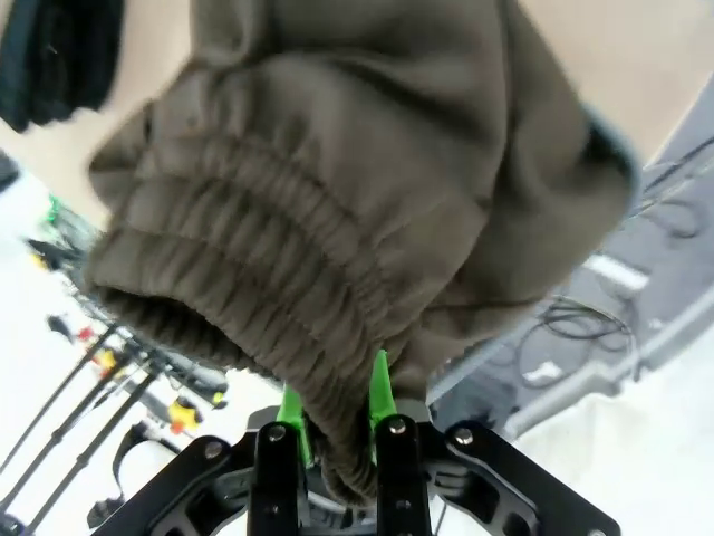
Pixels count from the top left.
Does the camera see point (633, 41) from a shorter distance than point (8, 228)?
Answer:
yes
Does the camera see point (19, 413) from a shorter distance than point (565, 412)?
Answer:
yes
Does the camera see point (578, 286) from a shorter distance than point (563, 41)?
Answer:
no
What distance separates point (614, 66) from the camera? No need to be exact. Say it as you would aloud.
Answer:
two hundred four millimetres
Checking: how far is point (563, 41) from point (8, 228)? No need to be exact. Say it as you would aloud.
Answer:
one thousand three hundred seventy-three millimetres
